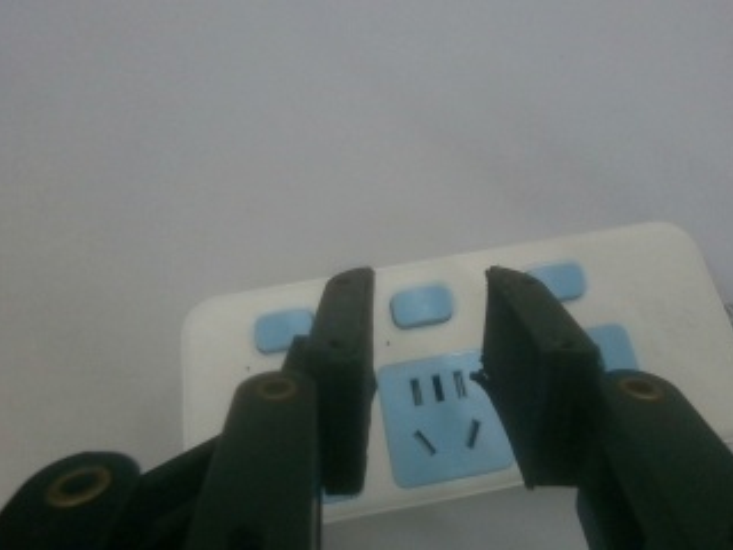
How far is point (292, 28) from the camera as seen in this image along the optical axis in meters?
0.23

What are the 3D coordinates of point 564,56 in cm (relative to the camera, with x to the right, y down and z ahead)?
(9.1, -10.0, 22.2)

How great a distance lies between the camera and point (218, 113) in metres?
0.22

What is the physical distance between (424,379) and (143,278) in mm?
117

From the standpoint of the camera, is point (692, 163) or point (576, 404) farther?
point (692, 163)

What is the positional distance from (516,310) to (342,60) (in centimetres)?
18.2

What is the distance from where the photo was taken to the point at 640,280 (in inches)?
6.00

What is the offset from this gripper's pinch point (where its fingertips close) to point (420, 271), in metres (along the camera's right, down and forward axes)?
(0.004, -0.008, 0.046)

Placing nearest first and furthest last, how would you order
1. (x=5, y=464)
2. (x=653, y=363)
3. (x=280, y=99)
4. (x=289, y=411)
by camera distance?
(x=289, y=411), (x=653, y=363), (x=5, y=464), (x=280, y=99)

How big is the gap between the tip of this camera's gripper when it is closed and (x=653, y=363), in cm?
8.0

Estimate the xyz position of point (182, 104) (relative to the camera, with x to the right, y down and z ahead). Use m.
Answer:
(-0.081, -0.075, 0.222)

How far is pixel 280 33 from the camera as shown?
23.4cm

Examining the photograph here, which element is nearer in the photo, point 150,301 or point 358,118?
point 150,301

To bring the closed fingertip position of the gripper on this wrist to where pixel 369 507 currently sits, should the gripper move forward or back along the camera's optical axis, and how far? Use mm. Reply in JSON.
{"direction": "forward", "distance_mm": 22}

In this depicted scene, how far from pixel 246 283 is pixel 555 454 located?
0.14 meters

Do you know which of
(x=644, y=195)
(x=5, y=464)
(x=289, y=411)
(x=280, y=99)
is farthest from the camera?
(x=280, y=99)

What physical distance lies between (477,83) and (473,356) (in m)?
0.13

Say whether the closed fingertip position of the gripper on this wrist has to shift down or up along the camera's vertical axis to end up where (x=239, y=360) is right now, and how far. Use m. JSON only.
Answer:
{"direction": "down", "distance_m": 0.019}

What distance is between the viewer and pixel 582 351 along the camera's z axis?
70 millimetres

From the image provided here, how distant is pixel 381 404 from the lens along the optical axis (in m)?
0.14

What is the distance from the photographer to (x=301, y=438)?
6.1 cm

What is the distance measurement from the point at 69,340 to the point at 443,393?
13.8 centimetres

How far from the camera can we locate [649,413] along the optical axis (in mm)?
63

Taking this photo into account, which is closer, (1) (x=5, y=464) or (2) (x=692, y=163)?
(1) (x=5, y=464)

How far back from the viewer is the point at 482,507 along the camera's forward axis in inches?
6.24

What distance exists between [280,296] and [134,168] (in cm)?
10.3

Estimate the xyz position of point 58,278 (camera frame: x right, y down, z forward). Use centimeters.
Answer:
(-11.8, 0.1, 19.5)
